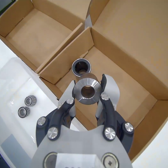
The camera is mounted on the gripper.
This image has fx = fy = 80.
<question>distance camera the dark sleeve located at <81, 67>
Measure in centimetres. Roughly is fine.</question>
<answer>22 cm</answer>
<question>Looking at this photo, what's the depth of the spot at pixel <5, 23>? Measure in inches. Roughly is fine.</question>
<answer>11 in</answer>
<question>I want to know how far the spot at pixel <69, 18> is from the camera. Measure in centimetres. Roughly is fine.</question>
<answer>24 cm</answer>
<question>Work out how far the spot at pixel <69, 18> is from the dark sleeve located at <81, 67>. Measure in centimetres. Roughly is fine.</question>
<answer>18 cm</answer>
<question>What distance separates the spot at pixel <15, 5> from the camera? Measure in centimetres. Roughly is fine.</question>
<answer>26 cm</answer>
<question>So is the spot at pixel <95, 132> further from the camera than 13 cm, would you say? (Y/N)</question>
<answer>N</answer>
